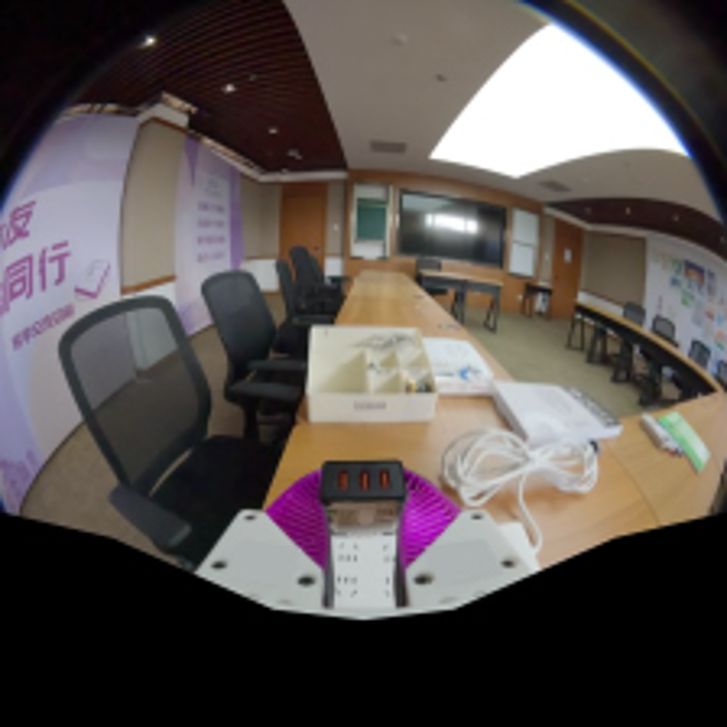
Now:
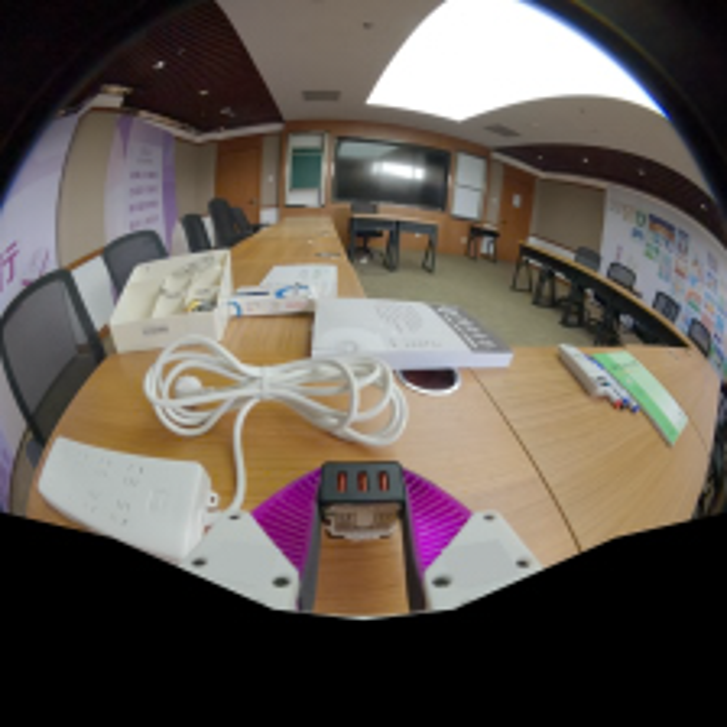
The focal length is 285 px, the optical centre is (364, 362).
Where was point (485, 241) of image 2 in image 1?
[539, 299]
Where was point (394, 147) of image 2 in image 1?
[454, 202]
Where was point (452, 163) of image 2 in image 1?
[508, 219]
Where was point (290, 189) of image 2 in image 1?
[355, 240]
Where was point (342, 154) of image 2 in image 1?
[405, 206]
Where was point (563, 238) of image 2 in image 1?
[611, 293]
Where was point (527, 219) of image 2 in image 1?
[577, 273]
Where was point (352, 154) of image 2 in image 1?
[414, 207]
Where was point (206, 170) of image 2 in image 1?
[270, 211]
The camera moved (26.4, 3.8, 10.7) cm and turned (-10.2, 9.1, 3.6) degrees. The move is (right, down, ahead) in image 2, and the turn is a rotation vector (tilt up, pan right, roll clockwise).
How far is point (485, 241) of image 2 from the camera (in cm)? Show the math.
Same point in image 1: (539, 299)
Lens distortion: too large to triangulate
Depth ≈ 553.2 cm
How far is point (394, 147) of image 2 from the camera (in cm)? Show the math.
Same point in image 1: (454, 202)
Lens distortion: too large to triangulate
Depth ≈ 422.8 cm
